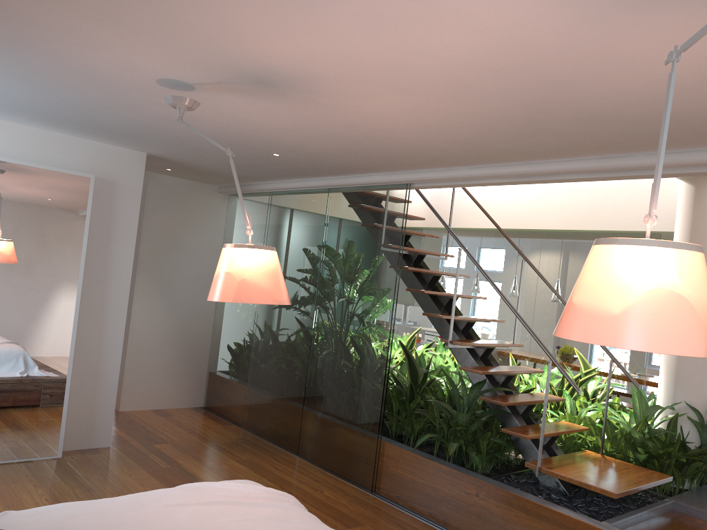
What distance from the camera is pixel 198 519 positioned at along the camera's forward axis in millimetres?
2300

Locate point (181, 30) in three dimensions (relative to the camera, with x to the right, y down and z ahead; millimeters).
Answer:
(-610, -831, 2170)

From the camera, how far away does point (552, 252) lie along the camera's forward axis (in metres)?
6.31

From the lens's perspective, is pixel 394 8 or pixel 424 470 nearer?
pixel 394 8

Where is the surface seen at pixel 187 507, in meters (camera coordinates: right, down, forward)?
(-0.65, 0.96, 2.41)

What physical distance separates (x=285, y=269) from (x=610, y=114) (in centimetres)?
352

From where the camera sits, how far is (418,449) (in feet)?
14.9

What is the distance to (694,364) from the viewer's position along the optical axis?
433 cm

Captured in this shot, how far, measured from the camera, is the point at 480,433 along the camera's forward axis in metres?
4.17

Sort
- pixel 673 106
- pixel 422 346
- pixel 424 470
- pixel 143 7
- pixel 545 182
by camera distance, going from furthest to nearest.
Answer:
pixel 422 346, pixel 424 470, pixel 545 182, pixel 673 106, pixel 143 7

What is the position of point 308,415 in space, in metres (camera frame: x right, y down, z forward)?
(-0.38, 1.25, 5.09)

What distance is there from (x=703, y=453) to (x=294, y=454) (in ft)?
10.1

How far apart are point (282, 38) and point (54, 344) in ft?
10.7

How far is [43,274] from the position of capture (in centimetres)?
434

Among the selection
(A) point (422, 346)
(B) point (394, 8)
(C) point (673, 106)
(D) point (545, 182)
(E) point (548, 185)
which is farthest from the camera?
(A) point (422, 346)

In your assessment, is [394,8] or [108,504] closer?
[394,8]

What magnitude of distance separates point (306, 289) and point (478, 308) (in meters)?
2.47

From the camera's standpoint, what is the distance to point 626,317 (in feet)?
4.18

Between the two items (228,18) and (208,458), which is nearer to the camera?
(228,18)

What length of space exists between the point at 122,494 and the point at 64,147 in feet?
8.15

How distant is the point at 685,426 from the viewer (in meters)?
4.33

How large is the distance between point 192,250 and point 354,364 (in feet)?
8.17

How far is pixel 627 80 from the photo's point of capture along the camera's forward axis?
2148 mm
